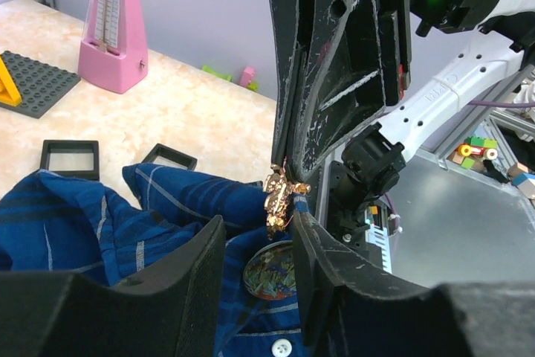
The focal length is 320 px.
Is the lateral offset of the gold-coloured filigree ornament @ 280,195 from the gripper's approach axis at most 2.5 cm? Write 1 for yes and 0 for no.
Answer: 1
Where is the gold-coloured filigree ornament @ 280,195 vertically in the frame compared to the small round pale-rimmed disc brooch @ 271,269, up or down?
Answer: up
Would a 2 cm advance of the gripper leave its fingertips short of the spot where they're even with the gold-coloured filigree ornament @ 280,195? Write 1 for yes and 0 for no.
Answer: 0
